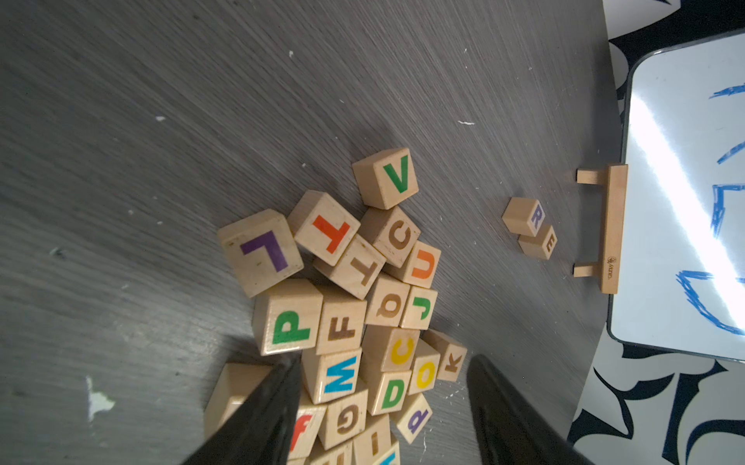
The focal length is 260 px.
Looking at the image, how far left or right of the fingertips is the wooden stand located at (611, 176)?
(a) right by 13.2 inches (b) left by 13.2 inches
a

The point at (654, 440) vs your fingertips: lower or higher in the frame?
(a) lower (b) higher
a

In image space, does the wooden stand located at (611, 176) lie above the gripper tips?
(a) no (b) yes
b

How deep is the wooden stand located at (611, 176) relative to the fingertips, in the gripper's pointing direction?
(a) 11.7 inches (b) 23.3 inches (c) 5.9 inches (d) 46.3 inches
a

